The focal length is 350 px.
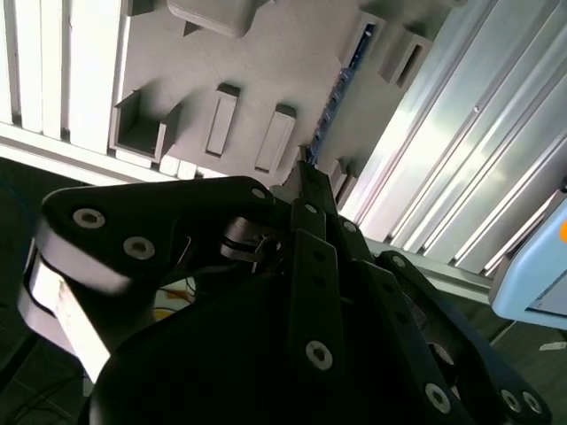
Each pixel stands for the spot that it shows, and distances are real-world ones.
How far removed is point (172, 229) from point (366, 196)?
266mm

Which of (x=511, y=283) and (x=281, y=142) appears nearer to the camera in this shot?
(x=281, y=142)

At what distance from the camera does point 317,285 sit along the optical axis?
0.086 metres

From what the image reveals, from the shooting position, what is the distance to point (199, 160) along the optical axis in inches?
12.10

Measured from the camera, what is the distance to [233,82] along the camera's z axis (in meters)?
0.268

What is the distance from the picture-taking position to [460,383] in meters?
0.095

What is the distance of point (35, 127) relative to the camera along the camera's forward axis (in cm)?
30.1

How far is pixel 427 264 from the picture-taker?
37.5 cm

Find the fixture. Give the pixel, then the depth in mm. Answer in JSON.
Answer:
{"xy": [292, 53], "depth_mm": 256}

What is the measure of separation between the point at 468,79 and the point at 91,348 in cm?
29.7

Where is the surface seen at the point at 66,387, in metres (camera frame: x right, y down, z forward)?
(-1.175, 0.969, 1.889)

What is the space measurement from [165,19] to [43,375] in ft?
7.275

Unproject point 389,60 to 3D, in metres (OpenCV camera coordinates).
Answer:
(0.078, -0.108, 0.253)

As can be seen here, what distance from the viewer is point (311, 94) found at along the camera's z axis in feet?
0.891

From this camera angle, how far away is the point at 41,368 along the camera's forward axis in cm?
179.4

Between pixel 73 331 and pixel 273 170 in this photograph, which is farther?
pixel 273 170

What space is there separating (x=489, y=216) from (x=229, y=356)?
34.5 cm

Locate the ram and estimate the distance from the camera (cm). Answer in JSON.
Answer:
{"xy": [341, 88], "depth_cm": 25.1}

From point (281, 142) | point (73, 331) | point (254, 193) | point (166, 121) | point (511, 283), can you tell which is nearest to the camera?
point (73, 331)
